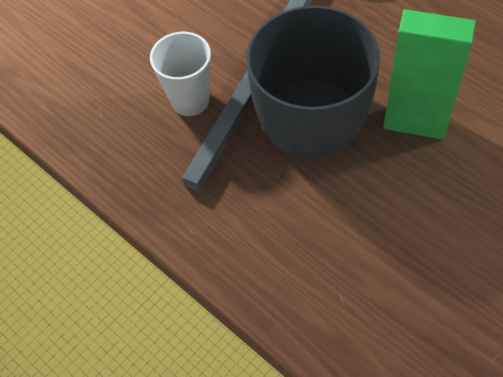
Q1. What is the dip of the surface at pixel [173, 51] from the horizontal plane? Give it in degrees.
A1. 83°

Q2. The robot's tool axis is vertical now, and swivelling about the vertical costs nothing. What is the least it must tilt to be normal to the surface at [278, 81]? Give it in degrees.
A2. 76°

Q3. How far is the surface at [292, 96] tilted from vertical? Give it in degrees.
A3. 90°

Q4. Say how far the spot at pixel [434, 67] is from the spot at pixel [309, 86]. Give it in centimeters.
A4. 16.0 cm

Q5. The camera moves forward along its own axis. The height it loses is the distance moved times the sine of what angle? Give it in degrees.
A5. 60°

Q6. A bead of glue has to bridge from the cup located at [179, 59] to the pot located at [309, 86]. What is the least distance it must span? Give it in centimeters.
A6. 4.1 cm

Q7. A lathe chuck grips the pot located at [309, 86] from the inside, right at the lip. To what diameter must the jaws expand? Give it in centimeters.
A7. 11.5 cm

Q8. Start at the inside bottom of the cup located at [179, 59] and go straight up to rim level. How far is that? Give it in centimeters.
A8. 7.1 cm

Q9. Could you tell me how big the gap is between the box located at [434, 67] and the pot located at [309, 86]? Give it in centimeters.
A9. 1.2 cm

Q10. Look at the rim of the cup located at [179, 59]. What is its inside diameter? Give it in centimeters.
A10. 5.5 cm

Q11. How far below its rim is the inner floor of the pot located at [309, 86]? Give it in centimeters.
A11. 9.6 cm

